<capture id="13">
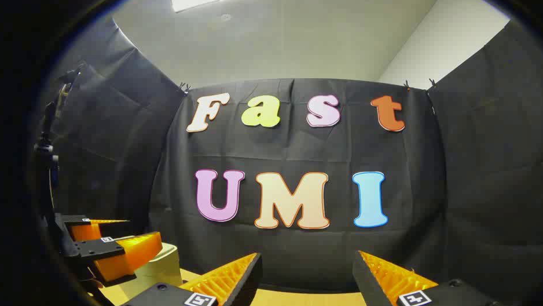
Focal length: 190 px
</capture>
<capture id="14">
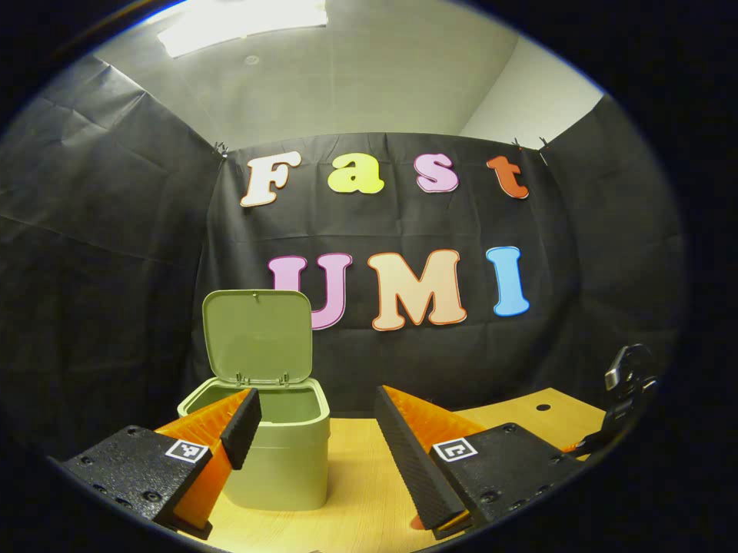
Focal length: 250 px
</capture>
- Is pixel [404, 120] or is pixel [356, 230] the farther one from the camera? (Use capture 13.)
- Pixel [404, 120]
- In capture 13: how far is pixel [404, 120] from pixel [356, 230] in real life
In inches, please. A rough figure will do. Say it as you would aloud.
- Thirty inches
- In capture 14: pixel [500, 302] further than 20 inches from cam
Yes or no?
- Yes
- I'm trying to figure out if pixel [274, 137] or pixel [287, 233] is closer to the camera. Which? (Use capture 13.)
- Pixel [287, 233]
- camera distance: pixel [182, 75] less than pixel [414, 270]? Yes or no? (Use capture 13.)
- No
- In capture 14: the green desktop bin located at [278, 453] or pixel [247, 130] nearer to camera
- The green desktop bin located at [278, 453]
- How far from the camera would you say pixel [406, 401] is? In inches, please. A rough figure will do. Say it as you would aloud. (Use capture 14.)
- Five inches
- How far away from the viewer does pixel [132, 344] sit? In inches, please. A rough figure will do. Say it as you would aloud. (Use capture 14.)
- Seventeen inches
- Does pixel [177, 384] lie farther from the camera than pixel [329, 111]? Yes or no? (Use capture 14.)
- No
